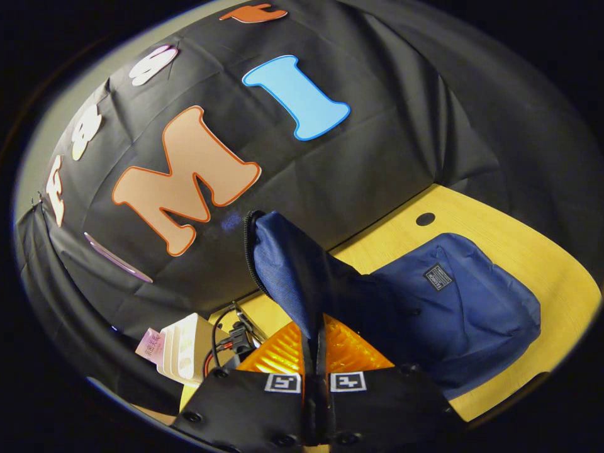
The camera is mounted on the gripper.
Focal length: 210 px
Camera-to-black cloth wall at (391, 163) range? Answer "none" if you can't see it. 32 cm.
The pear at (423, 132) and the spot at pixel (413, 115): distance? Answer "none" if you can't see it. none
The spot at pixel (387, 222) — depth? 38 cm.
